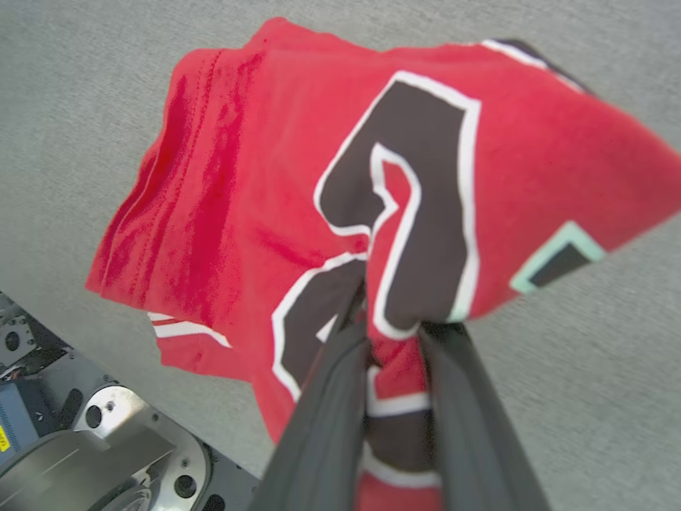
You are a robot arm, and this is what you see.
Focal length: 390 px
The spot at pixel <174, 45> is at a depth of 23.6 cm.
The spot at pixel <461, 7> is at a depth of 19.4 cm.
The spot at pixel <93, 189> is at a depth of 25.2 cm.
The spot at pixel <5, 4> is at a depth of 27.7 cm.
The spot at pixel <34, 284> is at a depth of 27.1 cm.
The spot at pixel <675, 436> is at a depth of 16.3 cm.
